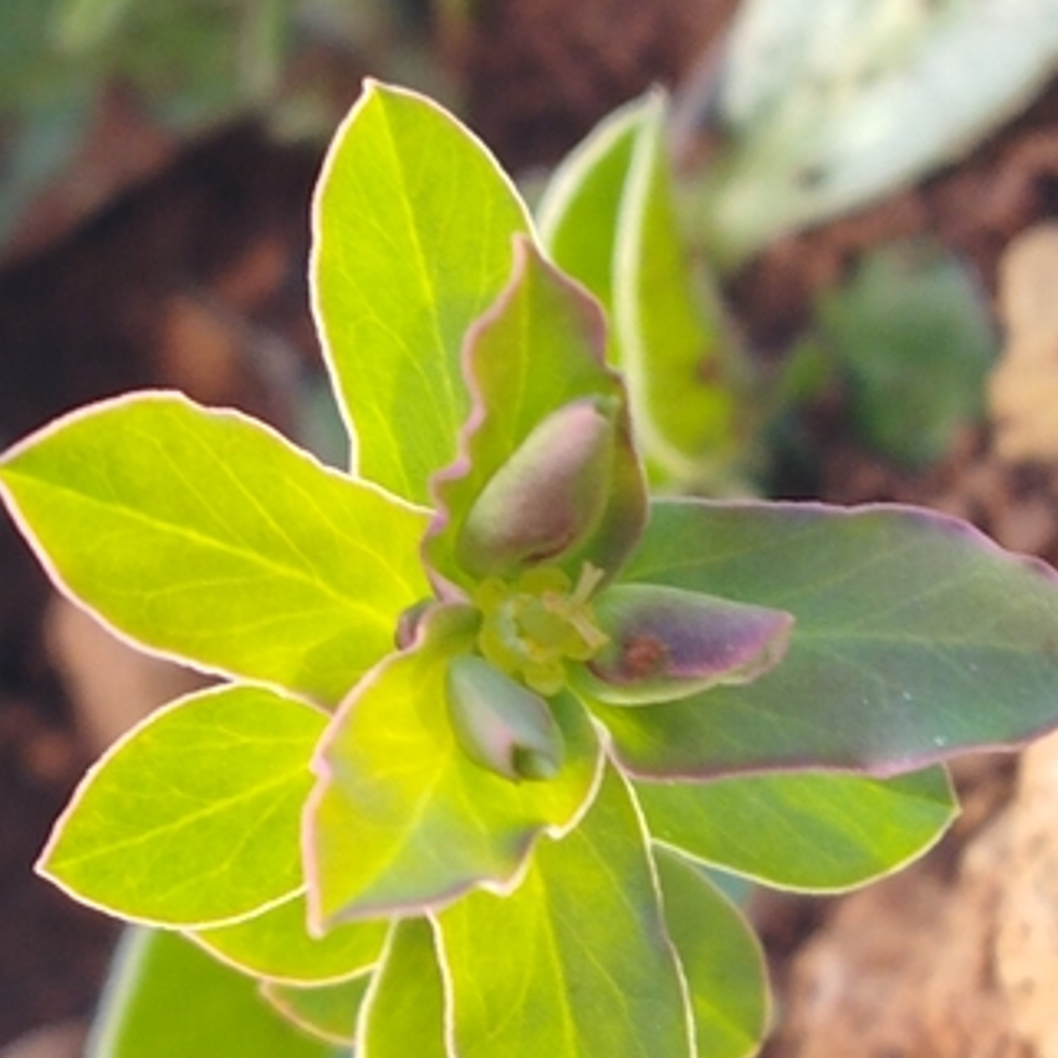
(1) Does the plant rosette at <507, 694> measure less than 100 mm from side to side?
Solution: yes
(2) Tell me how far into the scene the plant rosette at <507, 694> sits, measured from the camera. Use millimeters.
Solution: 212 mm
